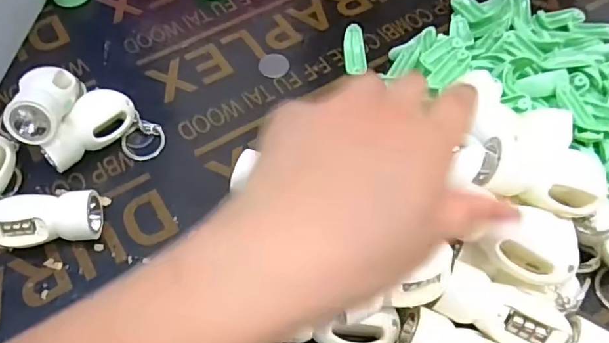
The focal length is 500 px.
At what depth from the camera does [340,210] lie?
0.607 ft

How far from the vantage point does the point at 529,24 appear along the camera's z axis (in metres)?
0.400

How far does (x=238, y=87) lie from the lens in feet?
1.220

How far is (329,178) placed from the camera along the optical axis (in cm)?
18.9

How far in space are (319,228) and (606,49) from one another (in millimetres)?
320

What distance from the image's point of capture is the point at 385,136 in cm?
19.9

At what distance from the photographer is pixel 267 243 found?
0.180 meters

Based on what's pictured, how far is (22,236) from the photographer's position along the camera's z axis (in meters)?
0.282

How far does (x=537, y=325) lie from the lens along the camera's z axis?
10.06 inches

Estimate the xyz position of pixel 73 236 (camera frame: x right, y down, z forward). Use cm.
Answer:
(-13.6, 3.8, 28.4)

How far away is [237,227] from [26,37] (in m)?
0.311

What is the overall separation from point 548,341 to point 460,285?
0.152 feet

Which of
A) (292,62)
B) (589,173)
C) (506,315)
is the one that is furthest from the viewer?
(292,62)

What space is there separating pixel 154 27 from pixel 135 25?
0.054ft

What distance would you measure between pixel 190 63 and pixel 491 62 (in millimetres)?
219

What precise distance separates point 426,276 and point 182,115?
202 millimetres

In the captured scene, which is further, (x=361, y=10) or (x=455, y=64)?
(x=361, y=10)

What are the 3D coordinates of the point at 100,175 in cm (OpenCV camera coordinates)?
(-13.7, 0.2, 32.6)

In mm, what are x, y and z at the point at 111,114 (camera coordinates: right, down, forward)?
(-130, -39, 328)

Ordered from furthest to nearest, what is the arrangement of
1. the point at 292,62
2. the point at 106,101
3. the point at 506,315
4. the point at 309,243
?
the point at 292,62 > the point at 106,101 > the point at 506,315 > the point at 309,243

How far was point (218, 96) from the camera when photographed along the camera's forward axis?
366 mm

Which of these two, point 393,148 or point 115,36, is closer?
point 393,148

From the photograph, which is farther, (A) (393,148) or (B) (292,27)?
(B) (292,27)
